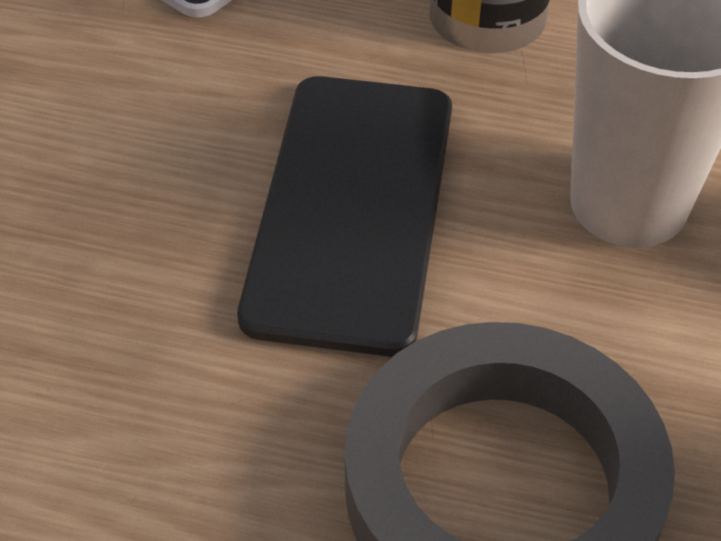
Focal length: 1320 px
<question>Tell me: the phone at column 348, row 218 or the point at column 260, row 20, which is nearer the camera?</question>
<answer>phone at column 348, row 218</answer>
<question>Order the point at column 442, row 150 and the point at column 702, row 515 by distance to the camera: which is closest?</question>
<answer>point at column 702, row 515</answer>
<question>Find the depth of the point at column 704, row 98. I need it in cm. Roughly is fine. Leave out the unit.</question>
<answer>47</answer>
<question>What distance separates the point at column 178, row 16 from the camera? I need it in cm. Roughly is fine. Leave out the unit.</question>
<answer>64</answer>
<question>Based on this photo, what's the distance between the phone at column 348, row 218 and the point at column 403, row 382? I need it in cm. Roughly is fine. Leave out the unit.</question>
<answer>10</answer>
<question>From where this photo was taken, how far away is the point at column 403, row 382? I need it in cm. Roughly is fine. Leave out the unit.</question>
<answer>47</answer>
